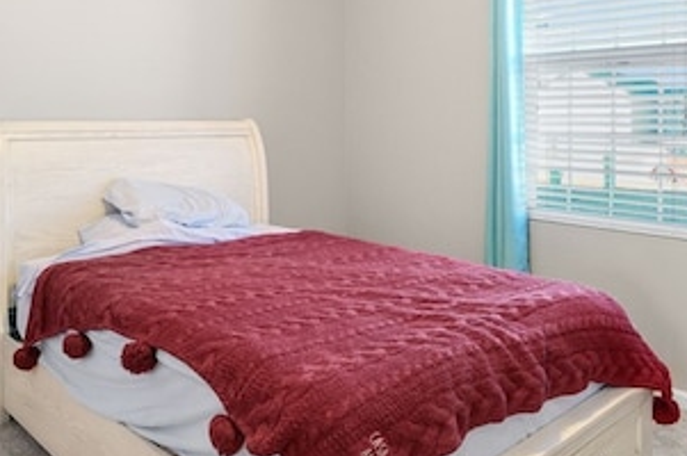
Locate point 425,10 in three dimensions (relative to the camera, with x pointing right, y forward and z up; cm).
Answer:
(44, 359, 119)

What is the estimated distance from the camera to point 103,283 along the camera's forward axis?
82.2 inches

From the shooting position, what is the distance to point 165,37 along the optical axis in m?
3.19

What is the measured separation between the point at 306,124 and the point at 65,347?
2195 mm

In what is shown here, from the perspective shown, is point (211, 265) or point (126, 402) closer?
point (126, 402)

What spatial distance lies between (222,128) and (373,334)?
193 cm

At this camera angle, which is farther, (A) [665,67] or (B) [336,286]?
(A) [665,67]

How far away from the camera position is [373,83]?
3919 mm

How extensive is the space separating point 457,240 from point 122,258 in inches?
73.1

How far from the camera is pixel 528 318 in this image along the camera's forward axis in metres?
1.87

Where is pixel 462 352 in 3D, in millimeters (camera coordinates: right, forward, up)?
(263, 1610, -274)

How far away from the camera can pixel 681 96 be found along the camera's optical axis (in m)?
2.84

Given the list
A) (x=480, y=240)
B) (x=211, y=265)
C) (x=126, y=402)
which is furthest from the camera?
(x=480, y=240)

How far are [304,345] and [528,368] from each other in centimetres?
56

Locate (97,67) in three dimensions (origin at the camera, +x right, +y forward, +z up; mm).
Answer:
(-1140, 2956, 743)

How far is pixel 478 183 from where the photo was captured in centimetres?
350

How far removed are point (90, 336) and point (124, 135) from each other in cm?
118

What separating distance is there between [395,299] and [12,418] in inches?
65.1

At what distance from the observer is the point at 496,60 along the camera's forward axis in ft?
10.4

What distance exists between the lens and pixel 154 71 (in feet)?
10.4

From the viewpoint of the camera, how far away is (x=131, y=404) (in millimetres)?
1836

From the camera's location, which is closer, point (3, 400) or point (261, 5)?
point (3, 400)

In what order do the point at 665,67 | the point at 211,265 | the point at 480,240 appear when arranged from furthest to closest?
the point at 480,240, the point at 665,67, the point at 211,265
